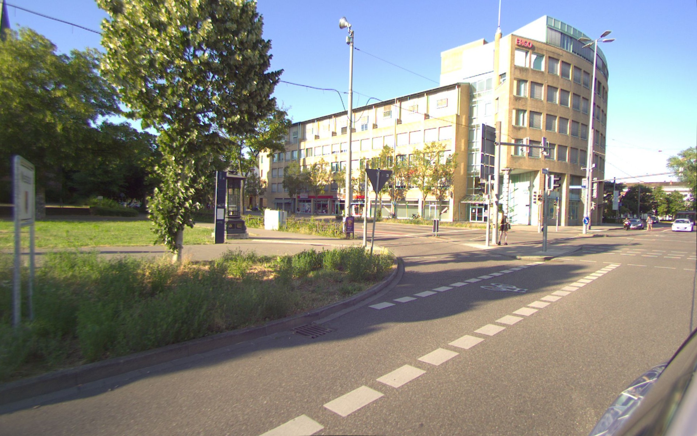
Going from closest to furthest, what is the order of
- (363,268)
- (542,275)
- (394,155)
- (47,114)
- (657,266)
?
(363,268) → (542,275) → (657,266) → (47,114) → (394,155)

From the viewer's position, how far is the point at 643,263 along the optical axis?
1148 centimetres

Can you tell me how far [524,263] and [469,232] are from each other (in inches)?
609

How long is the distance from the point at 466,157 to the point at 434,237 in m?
36.4

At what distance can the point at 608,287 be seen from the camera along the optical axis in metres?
7.75

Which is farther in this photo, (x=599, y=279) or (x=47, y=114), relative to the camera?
(x=47, y=114)

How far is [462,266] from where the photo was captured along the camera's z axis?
1078cm

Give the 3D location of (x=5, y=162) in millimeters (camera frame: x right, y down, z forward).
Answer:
(-26153, -3782, 27855)

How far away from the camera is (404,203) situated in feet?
207

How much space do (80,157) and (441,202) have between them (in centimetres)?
4944

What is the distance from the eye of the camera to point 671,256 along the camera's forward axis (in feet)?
45.1

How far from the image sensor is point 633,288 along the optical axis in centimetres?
759

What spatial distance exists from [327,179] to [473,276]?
6528 cm

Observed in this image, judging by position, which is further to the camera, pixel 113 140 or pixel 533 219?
pixel 533 219

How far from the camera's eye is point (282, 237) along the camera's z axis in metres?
19.1

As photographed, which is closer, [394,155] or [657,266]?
[657,266]

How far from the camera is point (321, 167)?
69176 mm

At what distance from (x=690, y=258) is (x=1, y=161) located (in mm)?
50720

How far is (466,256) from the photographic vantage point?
44.6ft

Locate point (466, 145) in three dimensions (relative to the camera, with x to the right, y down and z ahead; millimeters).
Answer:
(18677, -9968, 54912)

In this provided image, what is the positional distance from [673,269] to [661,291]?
4.33m

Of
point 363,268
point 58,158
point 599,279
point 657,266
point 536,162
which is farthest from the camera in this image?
point 536,162

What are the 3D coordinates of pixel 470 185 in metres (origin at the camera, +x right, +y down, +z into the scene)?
(19.81, -4.33, 56.25)
